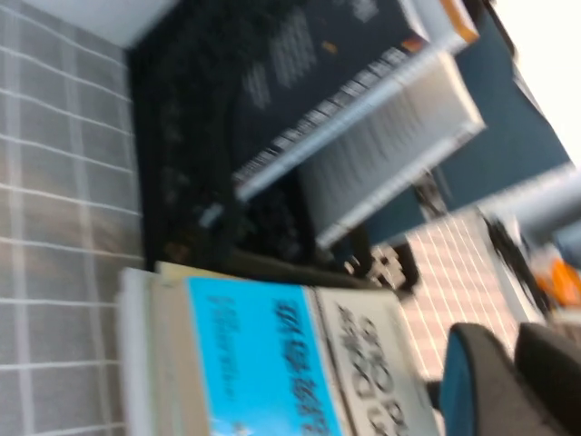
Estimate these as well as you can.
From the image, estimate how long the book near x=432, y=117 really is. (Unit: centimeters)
14.4 centimeters

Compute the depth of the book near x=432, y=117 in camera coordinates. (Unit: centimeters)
37.5 centimeters

